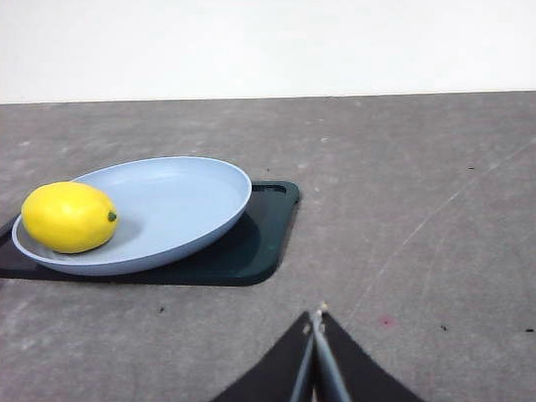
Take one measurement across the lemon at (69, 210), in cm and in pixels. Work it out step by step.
Real size ≈ 5.7 cm
Edges: (69, 181), (69, 253)
Apparent size = 253 − 181 = 72 px
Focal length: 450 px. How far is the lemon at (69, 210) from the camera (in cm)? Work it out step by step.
Depth = focal length × real size / apparent size = 450 × 5.7 / 72 = 35.6 cm
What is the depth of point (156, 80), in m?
0.764
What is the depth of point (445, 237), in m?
0.381
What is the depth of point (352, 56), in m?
0.708
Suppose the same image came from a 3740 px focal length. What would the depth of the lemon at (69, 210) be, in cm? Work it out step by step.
Depth = focal length × real size / apparent size = 3740 × 5.7 / 72 = 296.1 cm
